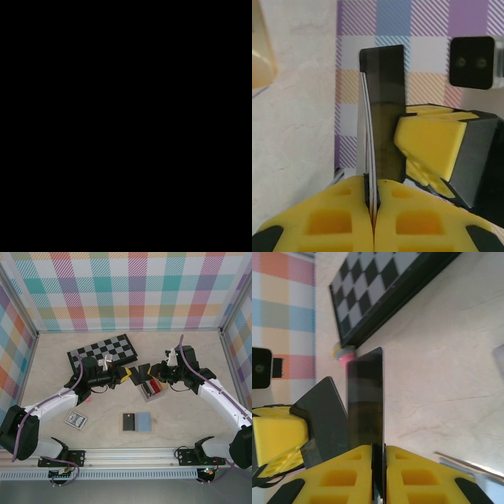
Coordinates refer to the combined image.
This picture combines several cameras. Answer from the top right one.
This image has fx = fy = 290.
Along the approach vector, what's the offset from the TCP to the gold card seen at 253,43 (millimeters)? Leave out the unit.
184
gripper has to go left to reach the gold card seen at 253,43? Yes or no?
Yes.
